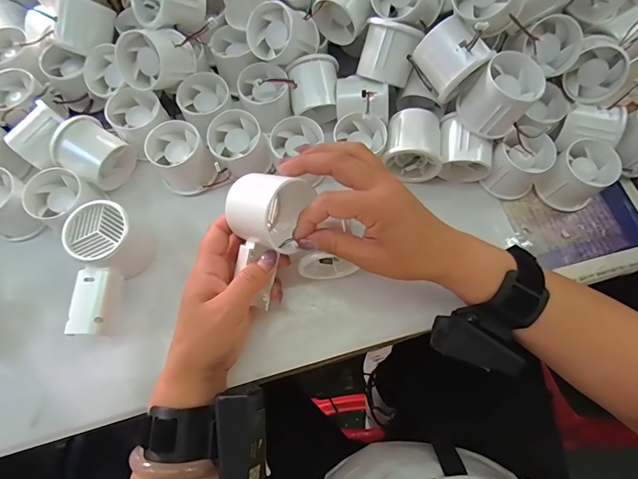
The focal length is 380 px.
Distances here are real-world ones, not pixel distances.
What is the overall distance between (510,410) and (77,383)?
482mm

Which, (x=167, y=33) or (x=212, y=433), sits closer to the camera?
(x=212, y=433)

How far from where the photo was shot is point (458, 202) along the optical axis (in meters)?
0.396

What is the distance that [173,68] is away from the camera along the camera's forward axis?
0.362 meters

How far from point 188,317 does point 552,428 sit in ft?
1.522

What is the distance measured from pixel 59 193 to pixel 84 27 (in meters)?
0.168

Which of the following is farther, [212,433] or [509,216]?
[509,216]

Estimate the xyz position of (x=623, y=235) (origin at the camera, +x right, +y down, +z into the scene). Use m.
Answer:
(0.302, -0.004, 0.380)

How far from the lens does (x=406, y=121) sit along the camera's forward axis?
1.204ft

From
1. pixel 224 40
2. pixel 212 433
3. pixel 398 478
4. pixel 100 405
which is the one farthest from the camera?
pixel 224 40

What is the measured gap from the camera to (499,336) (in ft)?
0.976

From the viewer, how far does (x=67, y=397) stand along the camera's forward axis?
0.324m

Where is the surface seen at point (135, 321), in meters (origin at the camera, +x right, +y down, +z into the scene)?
(-0.166, 0.074, 0.348)

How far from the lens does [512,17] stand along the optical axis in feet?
1.080

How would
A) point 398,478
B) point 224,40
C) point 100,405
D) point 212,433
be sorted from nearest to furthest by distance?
point 212,433
point 100,405
point 398,478
point 224,40

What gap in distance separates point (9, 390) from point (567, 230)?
0.534 meters

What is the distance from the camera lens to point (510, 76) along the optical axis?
13.18 inches

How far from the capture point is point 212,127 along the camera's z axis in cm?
36.5

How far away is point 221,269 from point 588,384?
30.0 cm

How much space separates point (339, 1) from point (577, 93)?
0.816 feet

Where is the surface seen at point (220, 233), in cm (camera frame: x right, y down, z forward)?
(-8.1, -0.5, 31.5)

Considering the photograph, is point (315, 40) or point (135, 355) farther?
point (315, 40)

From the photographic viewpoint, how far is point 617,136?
1.192 feet
